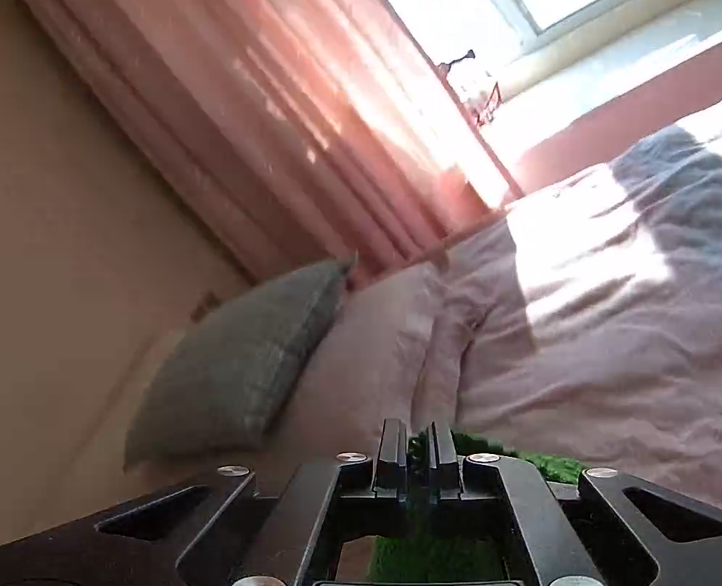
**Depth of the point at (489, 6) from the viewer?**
197.3 centimeters

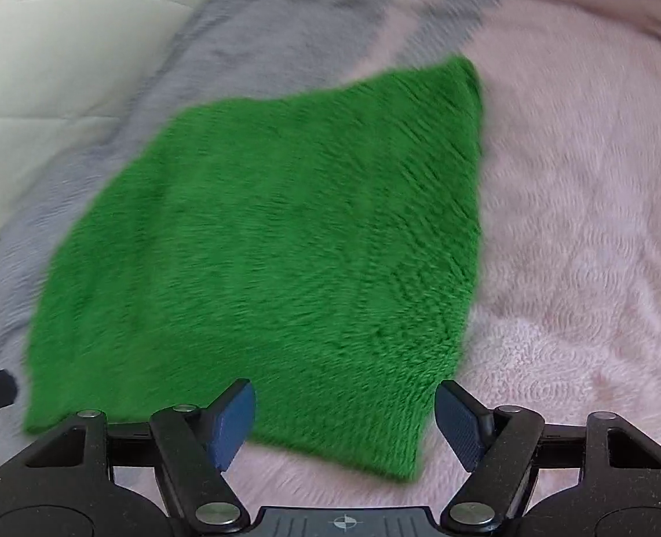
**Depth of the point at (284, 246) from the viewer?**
26.1 centimeters

